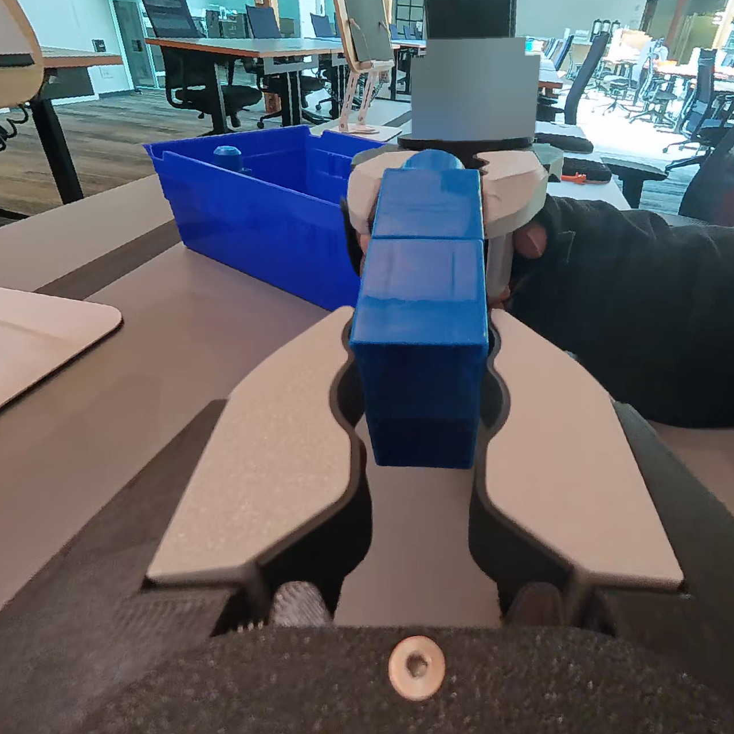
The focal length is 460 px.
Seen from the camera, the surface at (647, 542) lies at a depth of 0.063 meters.
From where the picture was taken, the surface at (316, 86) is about 4.380 meters away.
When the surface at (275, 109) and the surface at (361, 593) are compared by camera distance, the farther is the surface at (275, 109).
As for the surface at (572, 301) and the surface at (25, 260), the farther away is the surface at (25, 260).
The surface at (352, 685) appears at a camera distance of 0.049 meters.
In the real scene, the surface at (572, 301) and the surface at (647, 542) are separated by 0.254 meters, point to point.
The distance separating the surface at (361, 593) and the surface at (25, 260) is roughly 0.469 meters.
